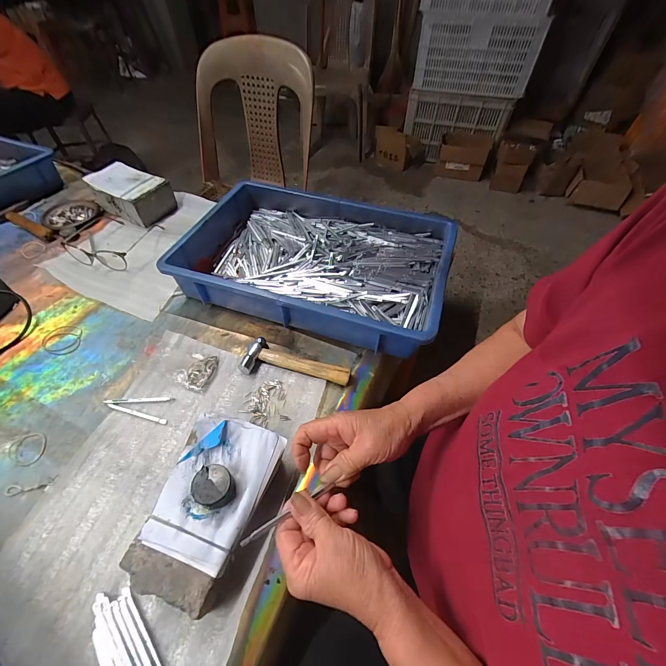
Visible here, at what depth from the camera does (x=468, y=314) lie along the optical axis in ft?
4.05

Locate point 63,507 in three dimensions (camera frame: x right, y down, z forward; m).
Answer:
(-0.295, 0.191, 0.333)

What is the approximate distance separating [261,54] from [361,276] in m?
0.65

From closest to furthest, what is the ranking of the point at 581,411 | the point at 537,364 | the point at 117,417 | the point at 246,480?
the point at 581,411
the point at 537,364
the point at 246,480
the point at 117,417

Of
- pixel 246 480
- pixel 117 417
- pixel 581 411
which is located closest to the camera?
pixel 581 411

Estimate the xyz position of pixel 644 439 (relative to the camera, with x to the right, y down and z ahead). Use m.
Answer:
(0.151, 0.052, 0.159)

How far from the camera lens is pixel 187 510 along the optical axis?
306 mm

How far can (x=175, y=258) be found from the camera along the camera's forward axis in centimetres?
50.1

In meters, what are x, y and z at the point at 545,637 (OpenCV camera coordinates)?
(0.113, 0.163, 0.170)

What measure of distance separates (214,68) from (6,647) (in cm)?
108.8

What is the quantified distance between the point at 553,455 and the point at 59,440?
1.689ft

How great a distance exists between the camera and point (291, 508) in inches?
10.58

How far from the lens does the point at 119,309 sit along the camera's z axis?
519mm

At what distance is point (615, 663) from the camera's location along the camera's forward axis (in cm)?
14.4

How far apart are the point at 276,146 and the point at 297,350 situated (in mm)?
755

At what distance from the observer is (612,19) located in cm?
128.7

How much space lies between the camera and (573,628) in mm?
161

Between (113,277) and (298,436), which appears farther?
(113,277)

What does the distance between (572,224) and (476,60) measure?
79.0cm

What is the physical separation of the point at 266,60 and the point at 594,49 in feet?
4.73

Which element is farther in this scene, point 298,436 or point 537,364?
point 298,436

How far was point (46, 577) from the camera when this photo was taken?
0.968 feet

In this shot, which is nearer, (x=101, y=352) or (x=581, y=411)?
(x=581, y=411)
